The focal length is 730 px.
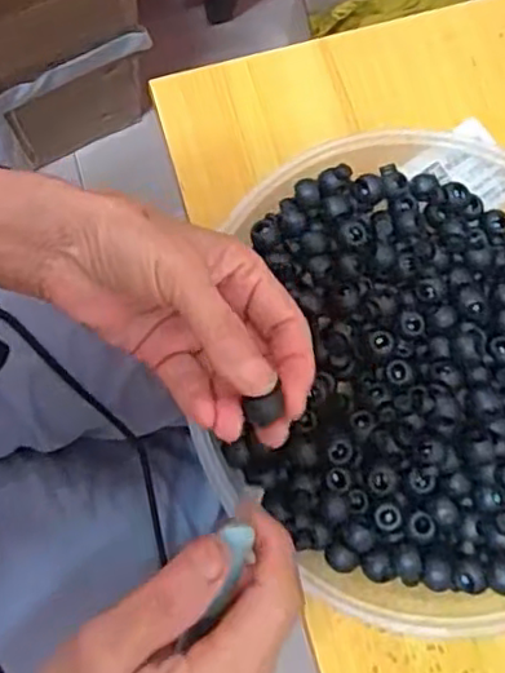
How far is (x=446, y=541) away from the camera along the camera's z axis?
0.384 metres

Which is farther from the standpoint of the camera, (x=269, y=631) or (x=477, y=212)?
(x=477, y=212)

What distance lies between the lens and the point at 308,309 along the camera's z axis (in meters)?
0.386

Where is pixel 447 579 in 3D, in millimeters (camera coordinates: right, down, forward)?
(84, 104, 380)

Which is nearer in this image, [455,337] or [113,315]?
[113,315]

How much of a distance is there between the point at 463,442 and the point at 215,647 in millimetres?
165

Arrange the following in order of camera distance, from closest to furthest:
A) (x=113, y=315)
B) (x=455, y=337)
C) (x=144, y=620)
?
(x=144, y=620) → (x=113, y=315) → (x=455, y=337)

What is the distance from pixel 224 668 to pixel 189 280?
12.9 cm

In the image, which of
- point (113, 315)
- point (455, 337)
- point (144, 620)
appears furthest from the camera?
point (455, 337)

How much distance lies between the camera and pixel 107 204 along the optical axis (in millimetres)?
285

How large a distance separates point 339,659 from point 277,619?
13.6cm

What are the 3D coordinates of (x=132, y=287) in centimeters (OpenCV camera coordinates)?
(-4.8, -2.0, 28.7)

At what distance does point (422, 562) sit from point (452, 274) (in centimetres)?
13.6

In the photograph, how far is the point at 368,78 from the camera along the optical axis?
1.390 ft

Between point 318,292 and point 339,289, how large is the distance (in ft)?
0.034

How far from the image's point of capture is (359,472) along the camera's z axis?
0.381 m

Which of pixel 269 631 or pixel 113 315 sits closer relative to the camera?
pixel 269 631

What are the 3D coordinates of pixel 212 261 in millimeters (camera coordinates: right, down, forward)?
(-17, -32, 303)

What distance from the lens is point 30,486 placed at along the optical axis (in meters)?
0.521

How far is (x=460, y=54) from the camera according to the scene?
0.429 m

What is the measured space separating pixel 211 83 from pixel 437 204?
0.140m

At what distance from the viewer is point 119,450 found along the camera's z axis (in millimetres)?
579

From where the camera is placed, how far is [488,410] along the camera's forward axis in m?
0.374
